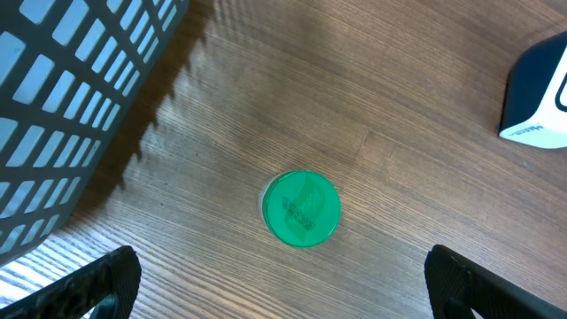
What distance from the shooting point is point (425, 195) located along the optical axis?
0.35m

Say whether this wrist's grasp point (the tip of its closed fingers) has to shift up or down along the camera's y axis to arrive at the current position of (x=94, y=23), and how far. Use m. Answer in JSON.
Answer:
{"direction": "up", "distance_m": 0.115}

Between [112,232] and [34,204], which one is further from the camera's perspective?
[112,232]

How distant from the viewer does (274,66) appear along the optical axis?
1.100 feet

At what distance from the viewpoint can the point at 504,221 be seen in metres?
0.36

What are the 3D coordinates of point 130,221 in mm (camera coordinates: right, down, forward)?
(-161, 65, 301)

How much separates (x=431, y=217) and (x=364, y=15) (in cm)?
26.2

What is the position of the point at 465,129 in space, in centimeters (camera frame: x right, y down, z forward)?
(23.1, -3.9, 36.2)

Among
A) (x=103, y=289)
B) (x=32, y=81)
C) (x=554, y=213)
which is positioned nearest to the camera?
(x=103, y=289)

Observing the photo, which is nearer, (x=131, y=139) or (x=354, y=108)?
(x=131, y=139)

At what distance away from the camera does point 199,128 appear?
31.8cm

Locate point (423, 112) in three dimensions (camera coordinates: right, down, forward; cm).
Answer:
(17.4, -5.9, 35.6)

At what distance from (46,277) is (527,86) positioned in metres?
0.56

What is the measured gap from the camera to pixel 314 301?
1.048 feet

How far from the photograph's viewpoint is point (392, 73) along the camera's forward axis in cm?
35.5

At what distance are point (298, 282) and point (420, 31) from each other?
0.34 metres

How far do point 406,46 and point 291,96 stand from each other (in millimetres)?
163

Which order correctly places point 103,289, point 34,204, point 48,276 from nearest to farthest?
point 103,289
point 34,204
point 48,276

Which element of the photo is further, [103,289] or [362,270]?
[362,270]

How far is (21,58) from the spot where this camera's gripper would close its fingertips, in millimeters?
149

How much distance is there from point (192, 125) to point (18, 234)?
17.1cm

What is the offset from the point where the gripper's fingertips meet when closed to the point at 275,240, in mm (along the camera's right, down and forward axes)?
(-9, 55, 224)

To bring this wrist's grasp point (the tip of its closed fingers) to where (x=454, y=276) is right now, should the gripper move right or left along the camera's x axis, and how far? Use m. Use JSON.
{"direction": "right", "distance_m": 0.049}

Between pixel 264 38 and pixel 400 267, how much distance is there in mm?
312

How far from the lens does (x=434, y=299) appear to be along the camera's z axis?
91mm

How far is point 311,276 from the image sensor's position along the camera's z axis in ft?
1.05

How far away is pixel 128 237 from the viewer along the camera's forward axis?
299 mm
